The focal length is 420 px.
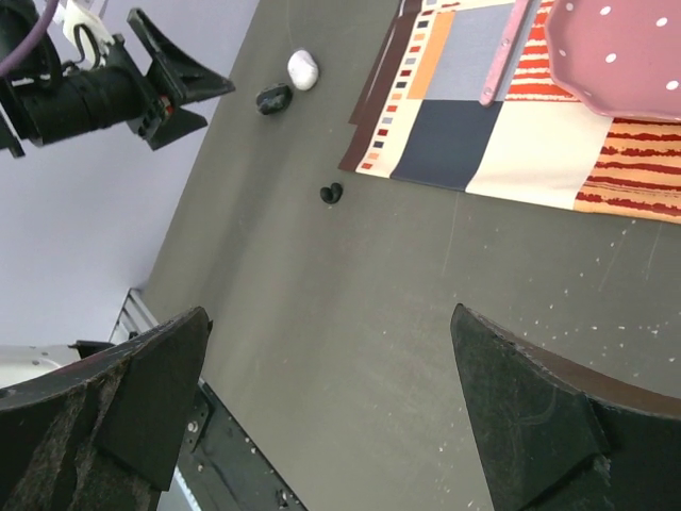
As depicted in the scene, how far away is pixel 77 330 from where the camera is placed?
31.08 inches

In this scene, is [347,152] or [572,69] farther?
[347,152]

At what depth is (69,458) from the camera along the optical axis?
2.82 inches

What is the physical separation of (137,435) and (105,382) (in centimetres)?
2.1

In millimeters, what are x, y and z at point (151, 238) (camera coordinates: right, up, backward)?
(-370, 39, -815)

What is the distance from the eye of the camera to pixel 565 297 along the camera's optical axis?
0.30 metres

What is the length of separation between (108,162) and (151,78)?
356mm

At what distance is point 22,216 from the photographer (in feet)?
2.21

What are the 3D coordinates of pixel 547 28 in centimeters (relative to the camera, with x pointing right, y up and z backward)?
(16.6, 18.5, -33.0)

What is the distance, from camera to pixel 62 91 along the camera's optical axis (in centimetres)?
39.0

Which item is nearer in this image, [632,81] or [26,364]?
[632,81]

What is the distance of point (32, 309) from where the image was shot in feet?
2.39

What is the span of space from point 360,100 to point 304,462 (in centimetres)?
40.9

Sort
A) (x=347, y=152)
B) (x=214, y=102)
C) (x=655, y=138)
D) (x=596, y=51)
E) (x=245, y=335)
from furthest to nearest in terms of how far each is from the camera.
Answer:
(x=214, y=102) → (x=245, y=335) → (x=347, y=152) → (x=596, y=51) → (x=655, y=138)

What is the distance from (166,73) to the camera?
420 mm

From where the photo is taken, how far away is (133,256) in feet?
2.64

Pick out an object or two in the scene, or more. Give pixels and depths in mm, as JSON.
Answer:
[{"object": "earbud", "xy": [332, 193], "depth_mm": 484}, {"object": "white pod", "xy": [303, 69], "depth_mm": 560}, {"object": "black case", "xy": [273, 98], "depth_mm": 592}, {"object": "pink utensil", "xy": [509, 48], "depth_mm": 369}]

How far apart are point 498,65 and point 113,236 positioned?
704 mm
